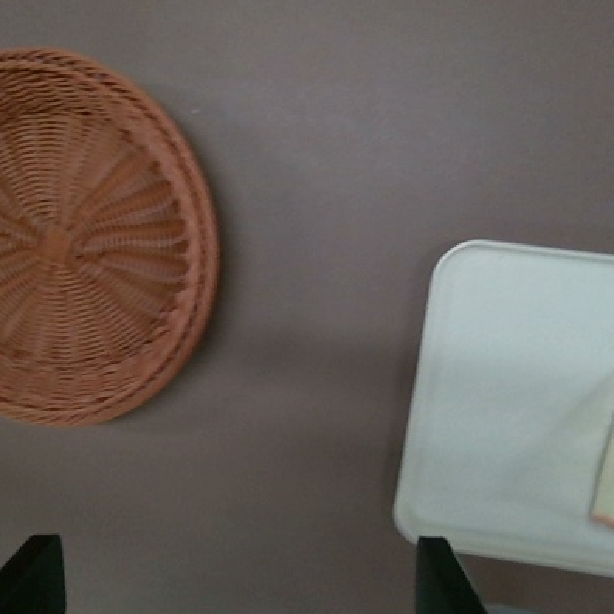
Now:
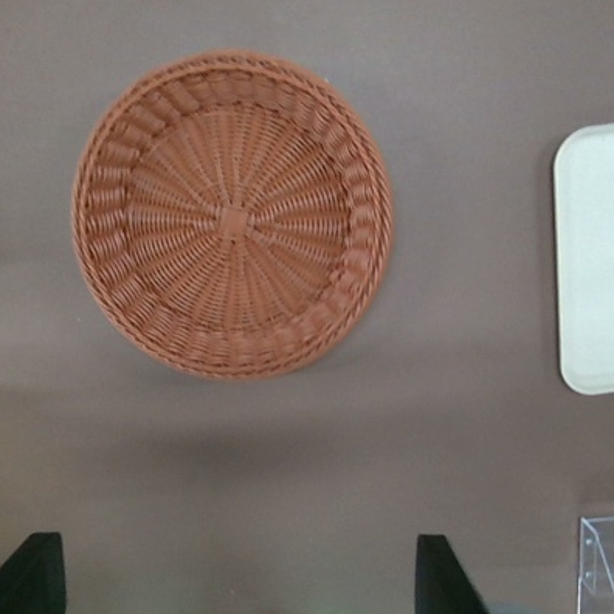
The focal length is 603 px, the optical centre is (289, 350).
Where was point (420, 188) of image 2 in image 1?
[278, 260]
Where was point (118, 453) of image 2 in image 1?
out of view
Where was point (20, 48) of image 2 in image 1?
out of view
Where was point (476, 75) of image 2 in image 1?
[367, 146]
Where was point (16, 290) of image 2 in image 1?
out of view
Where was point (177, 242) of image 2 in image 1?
out of view
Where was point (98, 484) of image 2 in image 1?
out of view
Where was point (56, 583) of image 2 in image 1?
on the gripper
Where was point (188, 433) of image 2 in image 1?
out of view
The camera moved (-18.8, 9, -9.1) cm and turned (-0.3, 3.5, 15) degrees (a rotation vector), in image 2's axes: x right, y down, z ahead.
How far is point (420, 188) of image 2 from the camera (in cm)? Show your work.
In image 1: (278, 260)
Lens distortion: small
Without the rotation = (278, 260) rotated by (0.3, -3.5, -15) degrees = (218, 267)
Parallax in x = 218 - 420 = -202 px
Pixels from centre = 218 - 289 = -71 px
Depth = (focal length * move right - pixels from centre * move ahead) / parallax = (603 * (-18.8) - (-71) * (-9.1)) / (-202) = (-11336.4 - 646.1) / (-202) = -11982.5 / (-202) = 59.3 cm
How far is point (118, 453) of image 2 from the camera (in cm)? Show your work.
In image 1: out of view, so can't triangulate
Depth: about 66.1 cm
